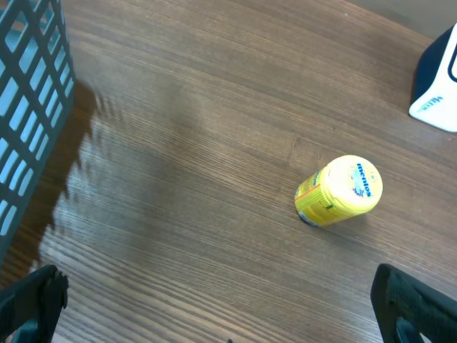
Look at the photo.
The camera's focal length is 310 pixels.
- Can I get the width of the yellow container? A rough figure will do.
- 5 cm.
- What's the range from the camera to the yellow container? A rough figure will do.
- 28 cm.
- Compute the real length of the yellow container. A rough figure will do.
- 9 cm.
